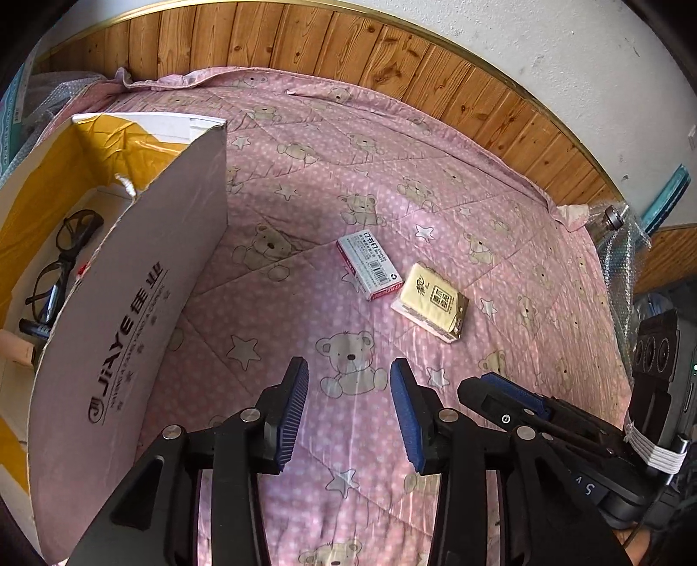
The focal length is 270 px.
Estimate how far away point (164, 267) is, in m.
0.142
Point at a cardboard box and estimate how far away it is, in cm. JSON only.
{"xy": [139, 270], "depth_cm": 11.4}
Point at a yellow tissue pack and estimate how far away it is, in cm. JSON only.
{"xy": [429, 301], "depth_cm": 24.6}
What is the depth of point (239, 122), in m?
0.325
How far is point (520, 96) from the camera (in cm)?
35.5
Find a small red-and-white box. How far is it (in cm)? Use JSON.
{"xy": [366, 260], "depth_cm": 25.8}
